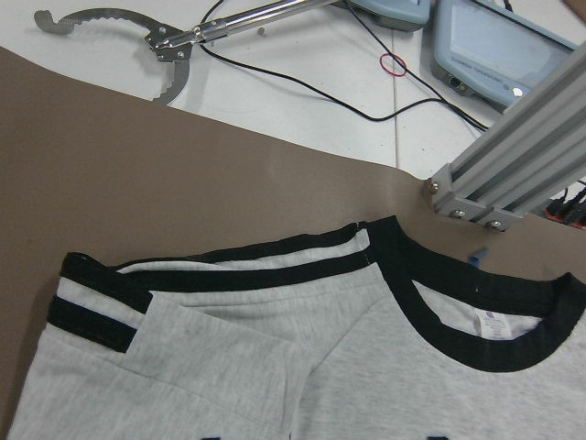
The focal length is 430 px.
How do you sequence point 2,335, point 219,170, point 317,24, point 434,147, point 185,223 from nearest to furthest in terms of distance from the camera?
point 2,335 → point 185,223 → point 219,170 → point 434,147 → point 317,24

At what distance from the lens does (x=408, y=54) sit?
1.965ft

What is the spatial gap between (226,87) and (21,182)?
269 mm

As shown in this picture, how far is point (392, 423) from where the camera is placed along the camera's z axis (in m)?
0.236

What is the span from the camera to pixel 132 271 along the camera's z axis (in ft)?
0.734

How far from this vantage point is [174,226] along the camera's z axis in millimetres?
251

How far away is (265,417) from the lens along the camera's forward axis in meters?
0.216

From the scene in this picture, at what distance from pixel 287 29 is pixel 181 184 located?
359 mm

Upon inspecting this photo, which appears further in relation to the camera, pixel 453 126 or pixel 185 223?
pixel 453 126

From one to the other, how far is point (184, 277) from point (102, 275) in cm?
4.5

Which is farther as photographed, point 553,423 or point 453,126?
point 453,126

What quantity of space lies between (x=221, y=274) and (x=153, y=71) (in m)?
0.286

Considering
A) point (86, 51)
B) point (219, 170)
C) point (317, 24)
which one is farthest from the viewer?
point (317, 24)

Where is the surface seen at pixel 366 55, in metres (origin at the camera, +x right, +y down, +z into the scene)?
(0.098, -0.222, 0.567)

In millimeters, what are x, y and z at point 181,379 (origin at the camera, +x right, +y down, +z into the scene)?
(-56, 78, 212)

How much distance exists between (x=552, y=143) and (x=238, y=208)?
19.3 cm

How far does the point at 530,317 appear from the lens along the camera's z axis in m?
0.302

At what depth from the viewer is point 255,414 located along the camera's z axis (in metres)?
0.215

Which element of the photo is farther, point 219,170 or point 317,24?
point 317,24

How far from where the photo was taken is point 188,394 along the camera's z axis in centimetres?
20.9

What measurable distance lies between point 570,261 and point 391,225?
0.574 ft

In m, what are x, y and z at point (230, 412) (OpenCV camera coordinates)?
(-0.031, 0.094, 0.212)

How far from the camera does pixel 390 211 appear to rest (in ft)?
1.017
